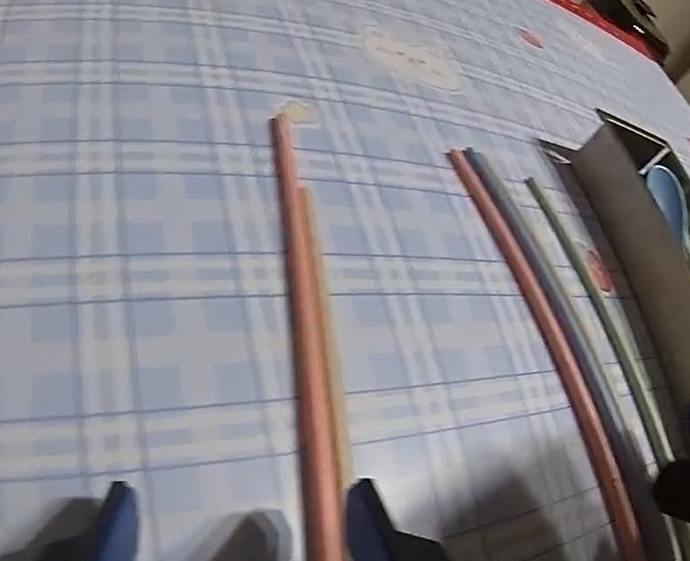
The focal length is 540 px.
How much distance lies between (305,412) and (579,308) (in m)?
0.154

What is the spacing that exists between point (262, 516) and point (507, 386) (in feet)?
0.349

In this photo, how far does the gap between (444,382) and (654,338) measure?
0.518 feet

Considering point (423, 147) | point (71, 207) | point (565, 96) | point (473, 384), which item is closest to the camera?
point (71, 207)

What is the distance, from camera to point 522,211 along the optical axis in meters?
0.257

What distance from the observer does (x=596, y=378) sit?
0.218 m

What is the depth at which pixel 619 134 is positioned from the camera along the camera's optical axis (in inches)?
11.69

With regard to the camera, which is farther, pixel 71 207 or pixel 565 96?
pixel 565 96

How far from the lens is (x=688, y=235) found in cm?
29.9

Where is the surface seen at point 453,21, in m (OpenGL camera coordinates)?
(0.084, 0.188, -0.358)

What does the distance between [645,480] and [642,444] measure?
0.017 m

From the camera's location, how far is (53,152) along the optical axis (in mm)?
164

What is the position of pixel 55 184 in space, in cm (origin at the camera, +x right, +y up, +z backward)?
(-9.3, 3.5, -15.8)

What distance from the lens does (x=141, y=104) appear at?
192 mm

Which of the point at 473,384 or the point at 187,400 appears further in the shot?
the point at 473,384

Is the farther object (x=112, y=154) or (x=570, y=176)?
(x=570, y=176)

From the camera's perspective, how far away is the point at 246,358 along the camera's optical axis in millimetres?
155

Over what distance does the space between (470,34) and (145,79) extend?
0.252 m

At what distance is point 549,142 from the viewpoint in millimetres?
315

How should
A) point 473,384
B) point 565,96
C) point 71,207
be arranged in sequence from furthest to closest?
point 565,96, point 473,384, point 71,207

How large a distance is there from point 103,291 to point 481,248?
0.153 metres

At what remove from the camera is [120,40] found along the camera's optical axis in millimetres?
209

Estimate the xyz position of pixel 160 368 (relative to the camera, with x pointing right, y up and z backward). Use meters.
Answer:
(-0.051, -0.024, -0.142)
